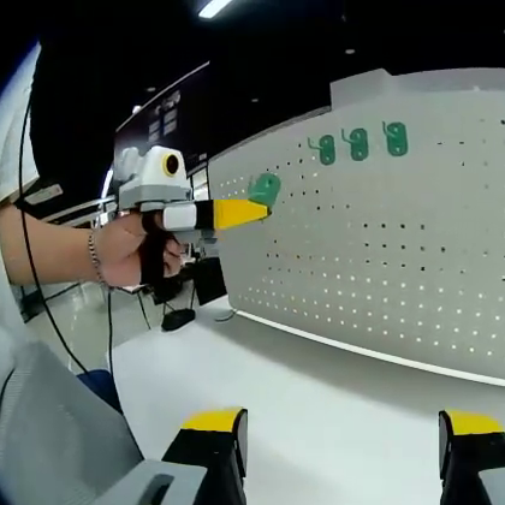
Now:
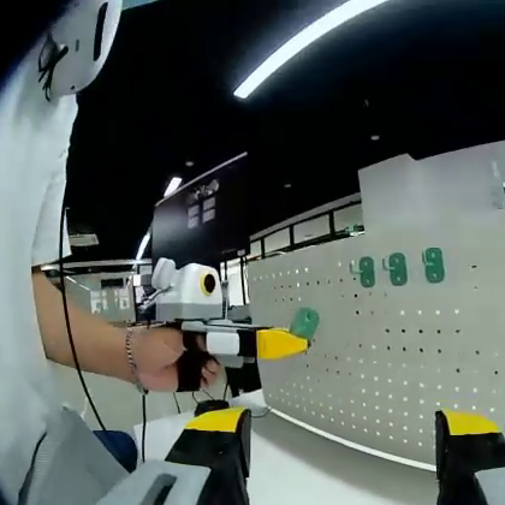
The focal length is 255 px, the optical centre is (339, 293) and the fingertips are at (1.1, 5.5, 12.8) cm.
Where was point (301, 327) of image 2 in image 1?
[261, 193]
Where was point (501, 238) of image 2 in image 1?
[470, 116]
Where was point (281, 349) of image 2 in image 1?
[240, 216]
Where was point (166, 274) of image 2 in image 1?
[129, 164]
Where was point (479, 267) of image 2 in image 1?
[445, 145]
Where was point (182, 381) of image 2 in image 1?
[144, 271]
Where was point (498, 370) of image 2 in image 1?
[464, 269]
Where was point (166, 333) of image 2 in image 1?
[126, 220]
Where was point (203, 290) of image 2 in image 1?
[165, 171]
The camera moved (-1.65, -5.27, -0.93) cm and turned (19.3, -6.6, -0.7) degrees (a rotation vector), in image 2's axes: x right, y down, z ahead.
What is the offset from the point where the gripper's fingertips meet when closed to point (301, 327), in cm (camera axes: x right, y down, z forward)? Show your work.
Match in image 1: (261, 193)
Lens distortion: too large to triangulate
Depth ~ 24.1 cm
Right of the camera = (x - centre x) * depth / focal length = (301 - 339) * 24.1 / 255 = -3.6 cm
Down from the camera = (y - centre y) * depth / focal length = (327 - 293) * 24.1 / 255 = 3.2 cm
Offset = (right, down, depth) - fingertips = (-3.6, 3.2, 24.1) - (1.1, 5.5, 12.8) = (-4.7, -2.3, 11.3) cm
Between the fingers? no
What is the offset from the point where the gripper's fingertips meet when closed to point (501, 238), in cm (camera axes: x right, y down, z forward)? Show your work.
Match in image 1: (470, 116)
Lens distortion: too large to triangulate
Depth ~ 24.8 cm
Right of the camera ~ 18.9 cm
Down from the camera ~ -6.3 cm
Offset = (right, down, depth) - fingertips = (18.9, -6.3, 24.8) - (1.1, 5.5, 12.8) = (17.8, -11.8, 12.0) cm
Between the fingers? no
